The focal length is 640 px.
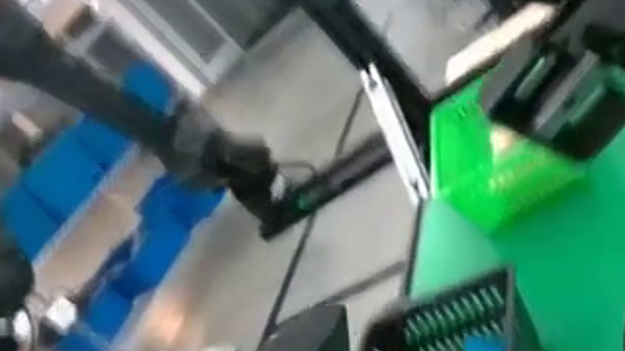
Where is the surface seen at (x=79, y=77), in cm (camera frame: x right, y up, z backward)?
(-24.1, 10.2, -73.1)

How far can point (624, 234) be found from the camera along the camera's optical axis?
368 mm

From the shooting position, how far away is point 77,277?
128.94 inches

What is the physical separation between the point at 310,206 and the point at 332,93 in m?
2.667

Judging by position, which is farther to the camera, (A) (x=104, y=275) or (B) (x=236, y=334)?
(A) (x=104, y=275)

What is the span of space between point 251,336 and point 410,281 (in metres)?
2.326

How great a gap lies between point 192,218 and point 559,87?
3.549 meters

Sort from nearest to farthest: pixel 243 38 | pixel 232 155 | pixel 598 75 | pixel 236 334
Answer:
pixel 598 75
pixel 232 155
pixel 236 334
pixel 243 38

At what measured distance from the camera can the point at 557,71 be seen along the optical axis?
21.8cm

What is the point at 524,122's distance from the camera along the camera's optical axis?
23.4 cm

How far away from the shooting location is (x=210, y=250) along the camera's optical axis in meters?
3.827

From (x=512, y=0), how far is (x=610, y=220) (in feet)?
0.869

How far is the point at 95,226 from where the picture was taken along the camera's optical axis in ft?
11.217

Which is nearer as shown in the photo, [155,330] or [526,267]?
[526,267]

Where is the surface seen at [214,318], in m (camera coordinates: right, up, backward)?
(-0.467, -0.710, -3.199)

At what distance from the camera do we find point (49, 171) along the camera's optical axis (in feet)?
10.821

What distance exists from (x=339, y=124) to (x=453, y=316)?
2.716m

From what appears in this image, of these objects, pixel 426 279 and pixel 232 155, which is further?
pixel 232 155

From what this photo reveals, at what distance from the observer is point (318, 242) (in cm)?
300.7

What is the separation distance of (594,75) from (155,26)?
438.7 cm

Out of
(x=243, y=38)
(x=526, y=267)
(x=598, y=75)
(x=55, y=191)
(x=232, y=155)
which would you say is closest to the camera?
(x=598, y=75)

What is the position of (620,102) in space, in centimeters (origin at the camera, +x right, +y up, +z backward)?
(11.7, 2.8, -22.6)

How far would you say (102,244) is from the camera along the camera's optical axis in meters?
3.409
